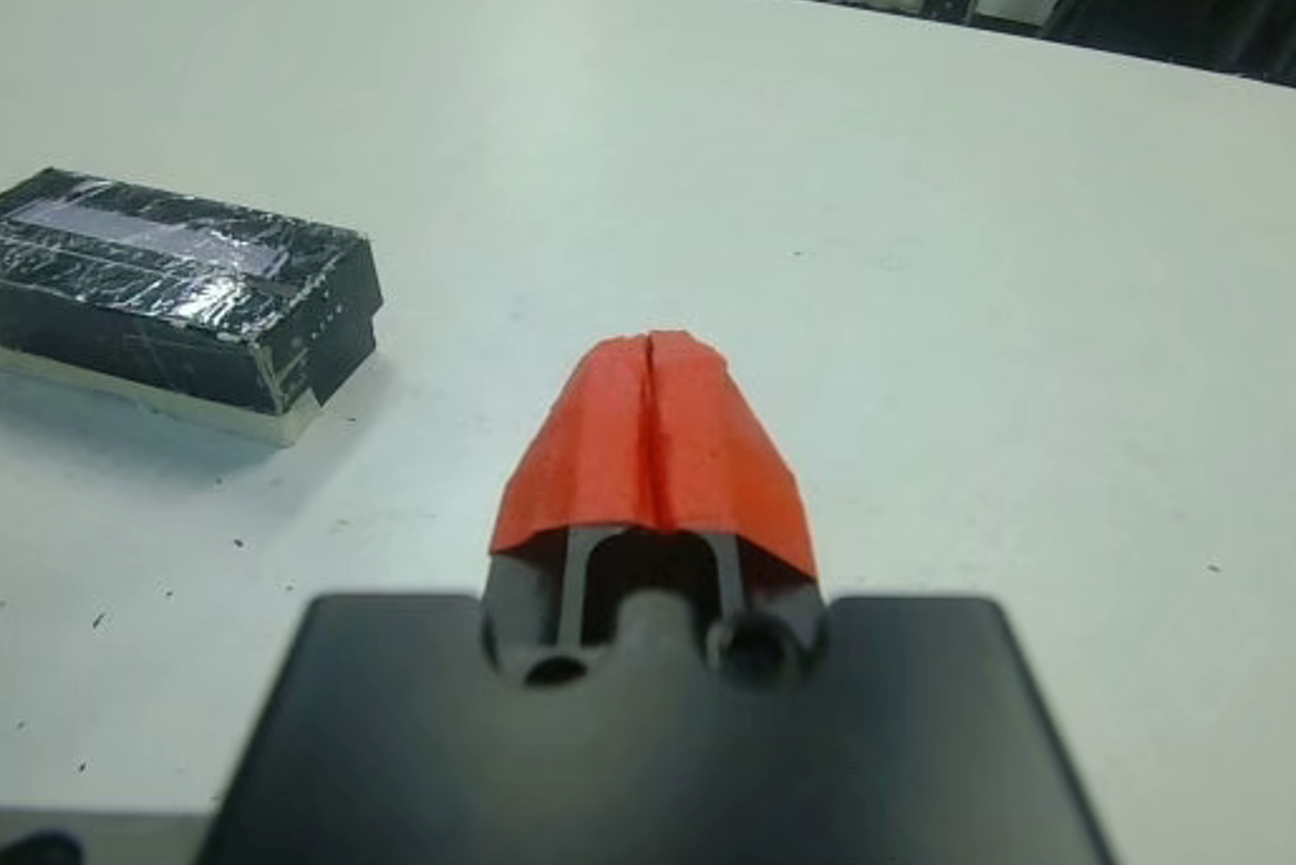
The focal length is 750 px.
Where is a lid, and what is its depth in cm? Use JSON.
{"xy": [134, 263], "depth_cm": 19.4}
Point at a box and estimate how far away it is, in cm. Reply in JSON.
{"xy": [142, 392], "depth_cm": 20.2}
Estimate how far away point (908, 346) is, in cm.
26.1
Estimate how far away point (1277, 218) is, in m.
0.363
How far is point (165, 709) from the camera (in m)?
0.148
